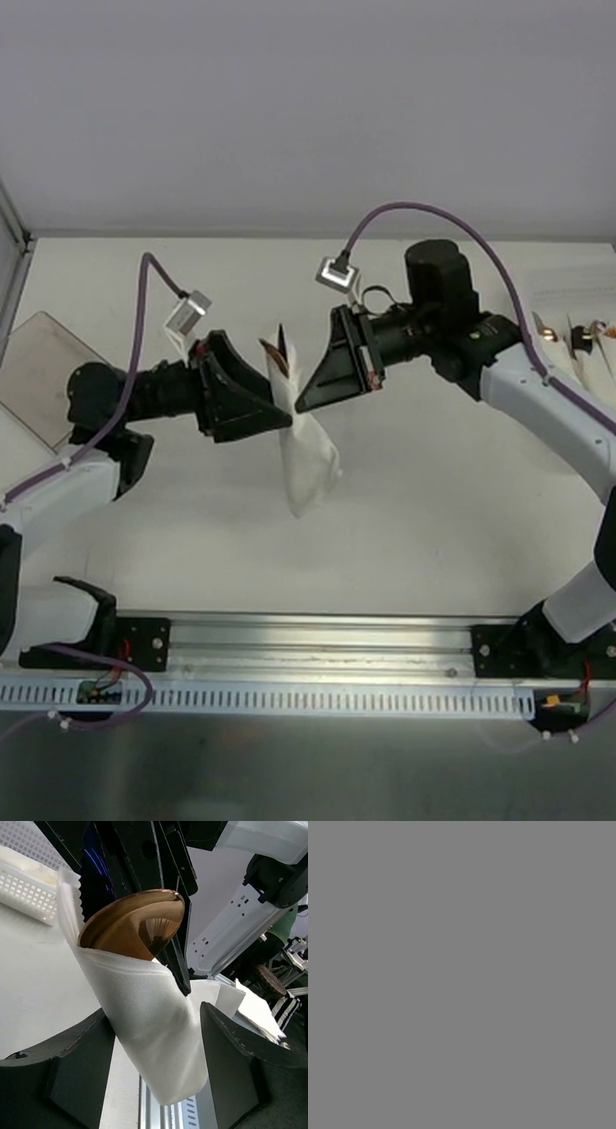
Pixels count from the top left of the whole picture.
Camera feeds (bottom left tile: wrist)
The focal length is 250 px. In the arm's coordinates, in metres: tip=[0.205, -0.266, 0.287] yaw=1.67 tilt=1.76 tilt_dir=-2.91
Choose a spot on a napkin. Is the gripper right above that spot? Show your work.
Napkin: pixel (147, 1007)
Spot straight below the gripper: (157, 1007)
Error right in the image ≈ -0.014 m
Error up in the image ≈ -0.018 m
Image right, in the arm's axes = (cos(yaw), sin(yaw)) = (cos(1.67), sin(1.67)) = (-0.099, 0.995)
Image up, in the arm's axes = (-sin(yaw), cos(yaw)) = (-0.995, -0.099)
Move = error right × image right + error up × image up = -0.014 × (-0.099, 0.995) + (-0.018) × (-0.995, -0.099) = (0.019, -0.012) m
Target = tip + move = (0.205, -0.266) + (0.019, -0.012) = (0.224, -0.278) m
Length of the move = √(0.019² + (-0.012)²) = 0.022 m
Lined up (within 0.02 m)? 0.022 ≥ 0.02, so no
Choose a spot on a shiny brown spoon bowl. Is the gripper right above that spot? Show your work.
Shiny brown spoon bowl: pixel (130, 924)
Spot straight below the gripper: (157, 1007)
Error right in the image ≈ -0.043 m
Error up in the image ≈ -0.014 m (measured parallel to the ground, though from here the point appears above the landing spot)
Image right, in the arm's axes = (cos(yaw), sin(yaw)) = (cos(1.67), sin(1.67)) = (-0.099, 0.995)
Image up, in the arm's axes = (-sin(yaw), cos(yaw)) = (-0.995, -0.099)
Move = error right × image right + error up × image up = -0.043 × (-0.099, 0.995) + (-0.014) × (-0.995, -0.099) = (0.018, -0.041) m
Target = tip + move = (0.205, -0.266) + (0.018, -0.041) = (0.223, -0.307) m
Length of the move = √(0.018² + (-0.041)²) = 0.045 m
Lined up (within 0.02 m)? 0.045 ≥ 0.02, so no
